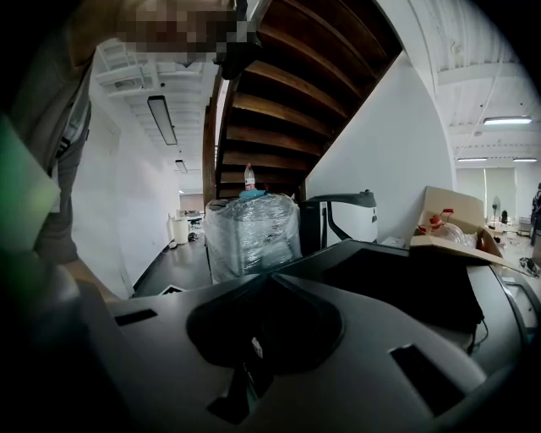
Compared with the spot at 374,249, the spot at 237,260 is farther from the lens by twenty-four centimetres.
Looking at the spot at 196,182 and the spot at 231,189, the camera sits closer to the spot at 231,189.
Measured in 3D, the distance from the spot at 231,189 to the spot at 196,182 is four hundred twenty-six centimetres.
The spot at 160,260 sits two hundred sixteen centimetres from the camera.
